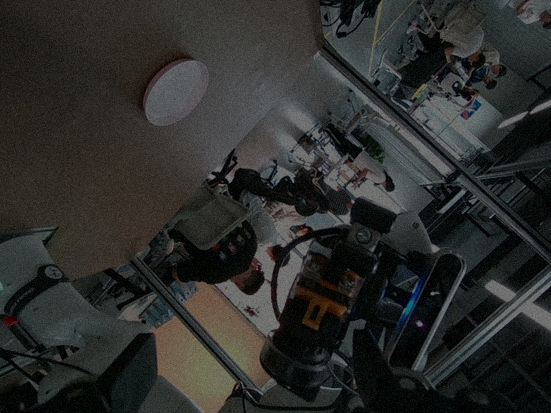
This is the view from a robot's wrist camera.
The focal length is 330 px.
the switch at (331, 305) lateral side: right
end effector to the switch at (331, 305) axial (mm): 68
